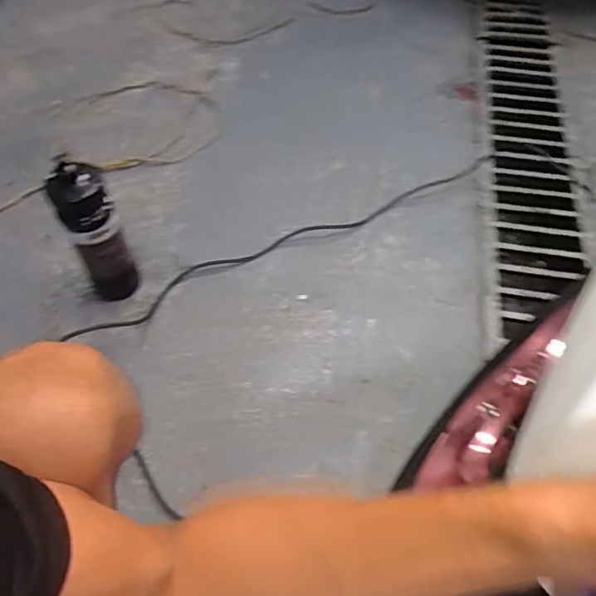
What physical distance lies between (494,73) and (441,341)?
79.5 cm

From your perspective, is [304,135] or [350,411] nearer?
[350,411]

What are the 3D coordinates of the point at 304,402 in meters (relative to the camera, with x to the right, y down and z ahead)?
(0.009, 0.157, 0.829)

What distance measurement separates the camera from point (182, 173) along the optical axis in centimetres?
108.0

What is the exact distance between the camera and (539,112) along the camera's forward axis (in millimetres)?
1228

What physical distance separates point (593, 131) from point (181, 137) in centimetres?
88.6

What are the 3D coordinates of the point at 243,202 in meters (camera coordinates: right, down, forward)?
(-0.103, -0.182, 1.045)

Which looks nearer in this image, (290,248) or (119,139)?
(290,248)

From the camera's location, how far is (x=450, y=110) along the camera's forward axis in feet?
4.03

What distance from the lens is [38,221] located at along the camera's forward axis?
3.247 ft

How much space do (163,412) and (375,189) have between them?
591 millimetres

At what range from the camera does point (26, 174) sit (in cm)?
104.3

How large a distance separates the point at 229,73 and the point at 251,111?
0.424ft

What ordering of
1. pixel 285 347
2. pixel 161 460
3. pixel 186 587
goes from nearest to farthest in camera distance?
pixel 186 587 → pixel 161 460 → pixel 285 347

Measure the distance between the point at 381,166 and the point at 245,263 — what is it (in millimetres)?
365

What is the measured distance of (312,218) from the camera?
1.02 meters

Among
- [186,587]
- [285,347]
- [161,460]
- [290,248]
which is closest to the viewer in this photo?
[186,587]

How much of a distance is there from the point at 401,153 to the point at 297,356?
51.8 cm

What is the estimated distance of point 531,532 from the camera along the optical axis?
0.24 metres

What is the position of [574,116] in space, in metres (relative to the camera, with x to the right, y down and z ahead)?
(0.605, -0.397, 1.207)

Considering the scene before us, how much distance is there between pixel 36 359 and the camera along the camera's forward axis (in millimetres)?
343

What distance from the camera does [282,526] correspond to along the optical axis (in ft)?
1.05
